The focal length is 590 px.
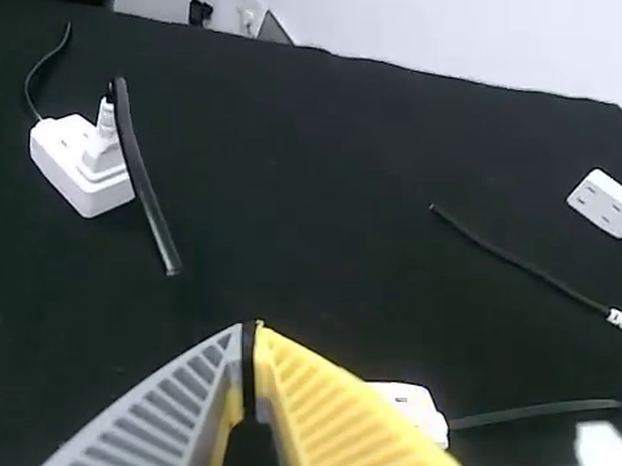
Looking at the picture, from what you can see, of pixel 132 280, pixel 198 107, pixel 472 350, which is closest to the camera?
pixel 132 280

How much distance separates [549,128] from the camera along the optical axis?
0.54 metres

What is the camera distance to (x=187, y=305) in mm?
251

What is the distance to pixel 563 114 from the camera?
22.70 inches

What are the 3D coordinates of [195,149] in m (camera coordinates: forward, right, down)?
(0.324, -0.064, -0.046)

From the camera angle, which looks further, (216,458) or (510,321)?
(510,321)

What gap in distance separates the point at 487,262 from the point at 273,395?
0.28 metres

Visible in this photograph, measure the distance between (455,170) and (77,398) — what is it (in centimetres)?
29.9

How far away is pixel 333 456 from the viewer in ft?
0.29

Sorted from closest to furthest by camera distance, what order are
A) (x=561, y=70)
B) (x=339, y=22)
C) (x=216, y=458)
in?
1. (x=216, y=458)
2. (x=561, y=70)
3. (x=339, y=22)

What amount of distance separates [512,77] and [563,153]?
0.34 m

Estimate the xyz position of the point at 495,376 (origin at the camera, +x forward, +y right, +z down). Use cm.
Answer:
(29.9, 9.1, 7.1)

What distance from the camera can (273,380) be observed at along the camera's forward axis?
107mm

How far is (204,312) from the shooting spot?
0.828ft

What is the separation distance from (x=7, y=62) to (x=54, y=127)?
0.08 metres

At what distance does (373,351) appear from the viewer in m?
0.28

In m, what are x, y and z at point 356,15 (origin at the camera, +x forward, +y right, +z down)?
(1.022, 0.078, -0.373)

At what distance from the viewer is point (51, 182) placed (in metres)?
0.27

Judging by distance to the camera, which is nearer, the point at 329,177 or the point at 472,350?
the point at 472,350

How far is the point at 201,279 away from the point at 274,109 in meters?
0.16

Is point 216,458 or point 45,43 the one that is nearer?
point 216,458

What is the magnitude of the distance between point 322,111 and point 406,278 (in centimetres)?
14.2

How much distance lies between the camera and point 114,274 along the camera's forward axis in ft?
0.81
